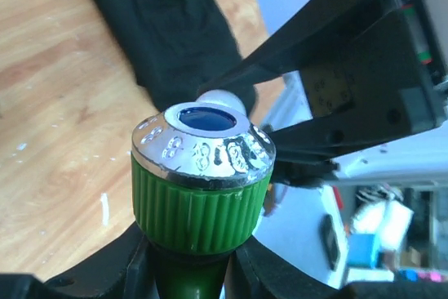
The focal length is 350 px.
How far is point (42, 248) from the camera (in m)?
0.32
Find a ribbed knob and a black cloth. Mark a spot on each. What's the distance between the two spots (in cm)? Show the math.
Ribbed knob: at (204, 153), depth ≈ 8.4 cm
Black cloth: at (158, 7), depth ≈ 43.5 cm
Offset across the image ≈ 20.3 cm
Depth offset = 43.5 − 8.4 = 35.1 cm
Distance = √(offset across the image² + depth offset²) = √(20.3² + 35.1²) = 40.5 cm
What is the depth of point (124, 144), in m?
0.40
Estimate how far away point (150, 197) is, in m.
0.09
